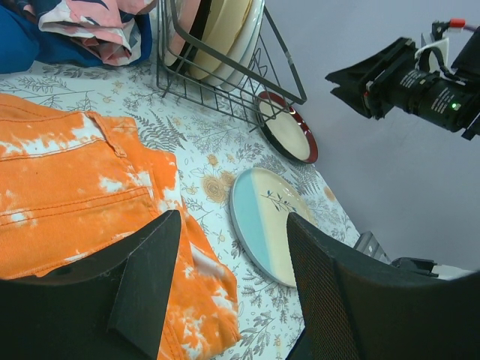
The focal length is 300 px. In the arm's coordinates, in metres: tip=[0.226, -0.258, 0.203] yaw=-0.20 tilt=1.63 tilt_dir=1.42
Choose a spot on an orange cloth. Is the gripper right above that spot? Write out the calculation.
Orange cloth: at (82, 184)
Where the gripper would land: (92, 316)
Gap right in the image ~ -0.057 m
Gap up in the image ~ 0.088 m
Image right, in the arm's axes = (cos(yaw), sin(yaw)) = (cos(-0.20), sin(-0.20)) = (0.980, -0.199)
Image up, in the arm's axes = (-sin(yaw), cos(yaw)) = (0.199, 0.980)
Move = gap right * image right + gap up * image up = -0.057 * (0.980, -0.199) + 0.088 * (0.199, 0.980) = (-0.038, 0.098) m
Target = tip + move = (0.226, -0.258) + (-0.038, 0.098) = (0.188, -0.160) m
Length of the move = sqrt((-0.038)**2 + 0.098**2) = 0.105 m
Lined up (within 0.02 m)? 0.105 >= 0.02, so no
